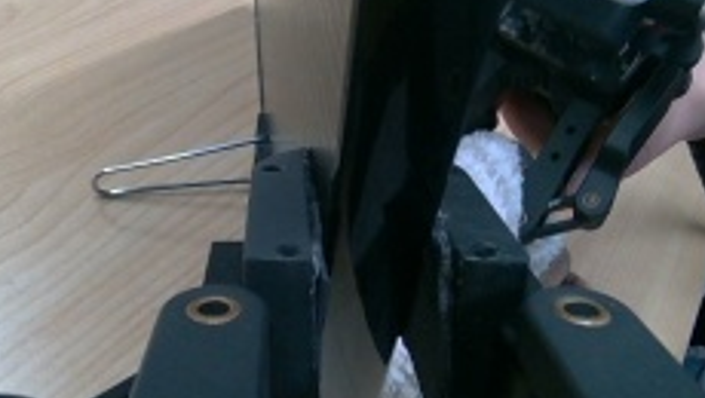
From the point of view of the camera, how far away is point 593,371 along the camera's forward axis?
0.220ft

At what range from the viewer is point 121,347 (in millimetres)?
224

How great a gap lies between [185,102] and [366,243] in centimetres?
24.7

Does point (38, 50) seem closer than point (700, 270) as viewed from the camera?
Yes

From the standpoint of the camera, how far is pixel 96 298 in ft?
0.759

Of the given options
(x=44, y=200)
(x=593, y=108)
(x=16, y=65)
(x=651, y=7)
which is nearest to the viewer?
(x=651, y=7)

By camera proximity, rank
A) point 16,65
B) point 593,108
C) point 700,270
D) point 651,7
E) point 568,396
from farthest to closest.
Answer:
point 700,270 → point 16,65 → point 593,108 → point 651,7 → point 568,396

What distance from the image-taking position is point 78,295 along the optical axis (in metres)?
0.229

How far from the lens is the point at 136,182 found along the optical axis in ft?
0.889

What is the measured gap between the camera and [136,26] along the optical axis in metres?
0.333

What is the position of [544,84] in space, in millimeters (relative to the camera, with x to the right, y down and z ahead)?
(63, -38, 228)

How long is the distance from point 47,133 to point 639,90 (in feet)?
0.730

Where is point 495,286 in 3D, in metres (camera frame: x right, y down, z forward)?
(0.017, 0.010, 0.080)

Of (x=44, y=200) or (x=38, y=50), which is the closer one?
(x=44, y=200)

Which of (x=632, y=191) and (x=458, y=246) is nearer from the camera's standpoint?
(x=458, y=246)

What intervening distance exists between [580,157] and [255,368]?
17.9cm

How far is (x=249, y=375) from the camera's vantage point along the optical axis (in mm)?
65

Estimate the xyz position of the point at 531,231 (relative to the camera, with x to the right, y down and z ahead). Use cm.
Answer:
(5.6, 1.0, 21.6)

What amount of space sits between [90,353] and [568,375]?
19.0cm

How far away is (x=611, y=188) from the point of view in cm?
21.2

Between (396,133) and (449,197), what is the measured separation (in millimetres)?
26

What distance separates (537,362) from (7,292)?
0.202m

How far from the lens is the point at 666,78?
0.211 meters
